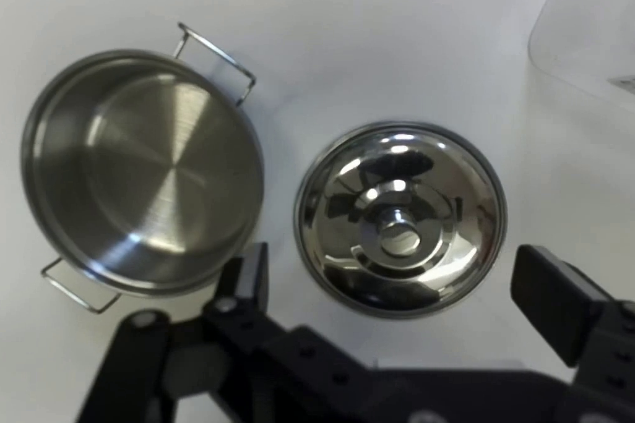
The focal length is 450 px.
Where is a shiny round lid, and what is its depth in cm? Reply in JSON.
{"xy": [400, 207], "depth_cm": 20.2}
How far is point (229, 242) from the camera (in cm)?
21.1
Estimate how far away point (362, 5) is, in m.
0.189
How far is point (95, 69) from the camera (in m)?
0.168
